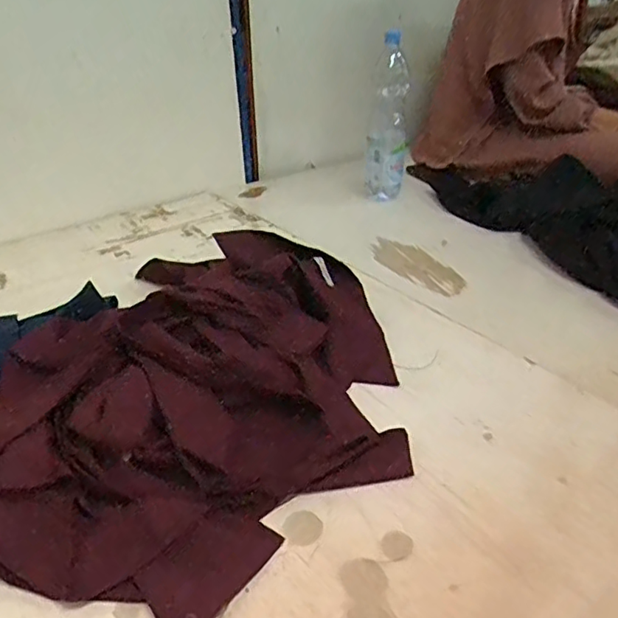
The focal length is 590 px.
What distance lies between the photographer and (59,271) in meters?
1.02

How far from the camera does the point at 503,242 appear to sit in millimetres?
1090

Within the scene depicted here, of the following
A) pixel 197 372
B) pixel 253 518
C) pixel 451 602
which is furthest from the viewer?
pixel 197 372

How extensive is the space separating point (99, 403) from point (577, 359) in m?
0.57

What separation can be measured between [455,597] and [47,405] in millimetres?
414

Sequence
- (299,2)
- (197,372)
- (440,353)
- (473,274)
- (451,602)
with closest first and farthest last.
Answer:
(451,602)
(197,372)
(440,353)
(473,274)
(299,2)

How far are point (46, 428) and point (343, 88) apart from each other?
1.01 metres

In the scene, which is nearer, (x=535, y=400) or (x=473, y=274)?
(x=535, y=400)

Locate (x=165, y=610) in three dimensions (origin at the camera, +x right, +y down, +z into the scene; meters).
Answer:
(-0.115, 0.242, 0.475)

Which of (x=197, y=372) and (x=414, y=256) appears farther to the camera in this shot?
(x=414, y=256)

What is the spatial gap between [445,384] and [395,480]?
0.17 metres

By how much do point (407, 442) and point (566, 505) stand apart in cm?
16.0

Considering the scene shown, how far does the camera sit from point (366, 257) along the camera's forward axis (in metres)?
1.05

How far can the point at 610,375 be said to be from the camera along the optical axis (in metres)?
0.72

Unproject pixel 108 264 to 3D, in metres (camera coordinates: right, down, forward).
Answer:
(-0.351, -0.078, 1.032)

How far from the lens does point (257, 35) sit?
1400 mm

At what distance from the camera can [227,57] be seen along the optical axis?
1.26 meters

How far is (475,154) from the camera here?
4.254ft

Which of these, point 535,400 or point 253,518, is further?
point 535,400

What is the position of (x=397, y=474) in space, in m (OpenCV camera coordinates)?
(0.088, 0.166, 0.592)

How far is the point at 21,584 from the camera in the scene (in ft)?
1.62

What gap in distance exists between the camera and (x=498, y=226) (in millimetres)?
1438

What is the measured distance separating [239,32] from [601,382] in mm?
1003
